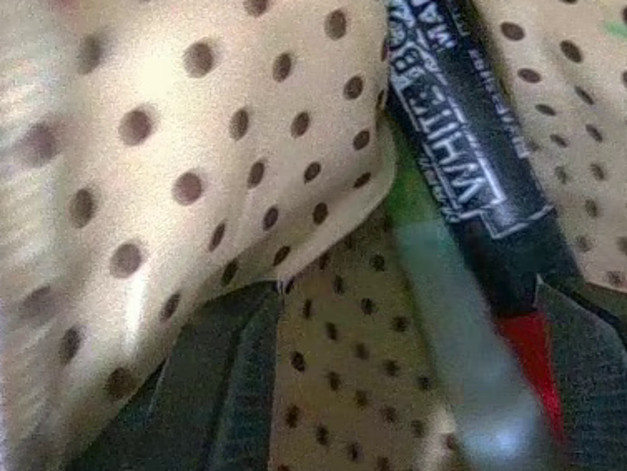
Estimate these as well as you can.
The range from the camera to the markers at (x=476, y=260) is 0.138 m.
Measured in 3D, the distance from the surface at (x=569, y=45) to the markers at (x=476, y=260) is 0.049 m.
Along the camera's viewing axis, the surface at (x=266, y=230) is 0.105 m out.
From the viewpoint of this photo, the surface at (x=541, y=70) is 0.121 m away.
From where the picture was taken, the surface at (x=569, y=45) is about 0.107 m away.
